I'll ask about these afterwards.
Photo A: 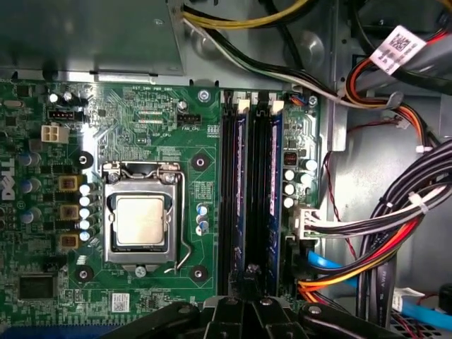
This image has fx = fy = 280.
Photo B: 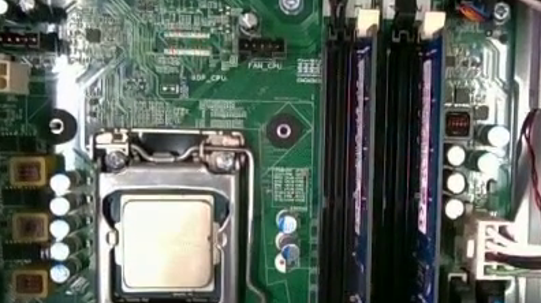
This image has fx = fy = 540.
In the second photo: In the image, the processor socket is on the left.
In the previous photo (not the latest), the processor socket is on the left.
